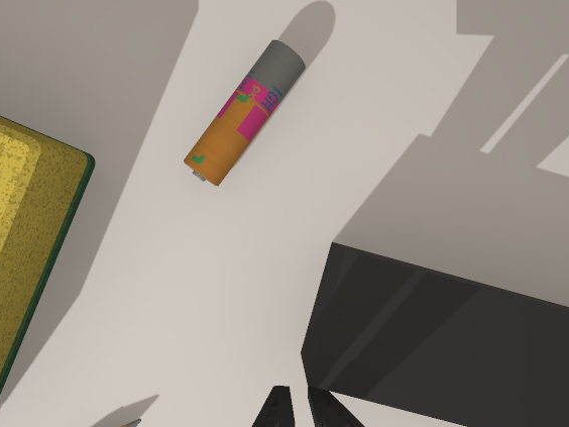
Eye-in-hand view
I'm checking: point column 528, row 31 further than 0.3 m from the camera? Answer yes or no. no
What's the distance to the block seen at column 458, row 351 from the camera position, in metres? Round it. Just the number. 0.13
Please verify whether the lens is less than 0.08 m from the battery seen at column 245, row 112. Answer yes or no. no
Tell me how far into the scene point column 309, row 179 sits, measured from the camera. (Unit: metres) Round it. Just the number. 0.16
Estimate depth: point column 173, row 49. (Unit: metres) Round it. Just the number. 0.15
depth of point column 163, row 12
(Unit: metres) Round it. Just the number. 0.15
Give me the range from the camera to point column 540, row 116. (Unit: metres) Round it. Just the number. 0.16
